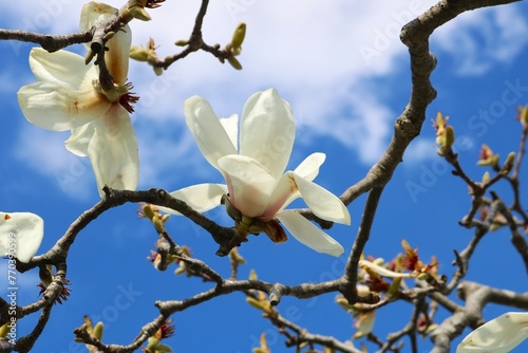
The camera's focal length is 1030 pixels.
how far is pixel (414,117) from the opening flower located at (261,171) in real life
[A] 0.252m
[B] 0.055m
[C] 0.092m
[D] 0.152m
[A] 0.252m
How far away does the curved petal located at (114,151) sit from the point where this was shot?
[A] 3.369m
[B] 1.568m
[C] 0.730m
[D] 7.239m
[C] 0.730m
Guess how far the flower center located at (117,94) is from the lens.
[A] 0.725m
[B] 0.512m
[A] 0.725m
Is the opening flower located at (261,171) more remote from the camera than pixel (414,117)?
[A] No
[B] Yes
[A] No
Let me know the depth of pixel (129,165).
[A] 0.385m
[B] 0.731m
[B] 0.731m
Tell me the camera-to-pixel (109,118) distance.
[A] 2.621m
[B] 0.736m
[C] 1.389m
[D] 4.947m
[B] 0.736m
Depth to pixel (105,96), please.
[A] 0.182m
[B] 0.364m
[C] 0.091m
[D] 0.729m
[D] 0.729m
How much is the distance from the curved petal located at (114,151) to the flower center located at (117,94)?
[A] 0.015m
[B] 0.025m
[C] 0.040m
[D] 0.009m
[C] 0.040m
